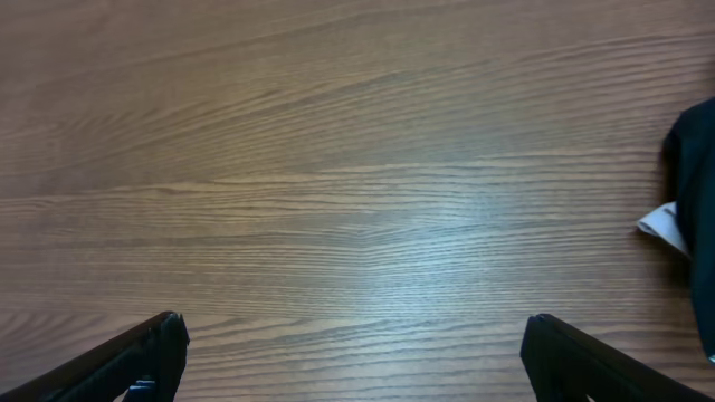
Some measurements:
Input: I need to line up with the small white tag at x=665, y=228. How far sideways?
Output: 24.2 centimetres right
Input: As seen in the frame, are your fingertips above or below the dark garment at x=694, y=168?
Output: below
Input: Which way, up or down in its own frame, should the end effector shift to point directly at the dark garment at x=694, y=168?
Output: down
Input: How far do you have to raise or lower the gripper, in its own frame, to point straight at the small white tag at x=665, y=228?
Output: 6.6 centimetres down
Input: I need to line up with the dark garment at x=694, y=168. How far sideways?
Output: 26.0 centimetres right
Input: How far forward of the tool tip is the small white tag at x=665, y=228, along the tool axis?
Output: roughly 17.6 centimetres
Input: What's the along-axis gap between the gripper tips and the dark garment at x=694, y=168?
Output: roughly 19.1 centimetres
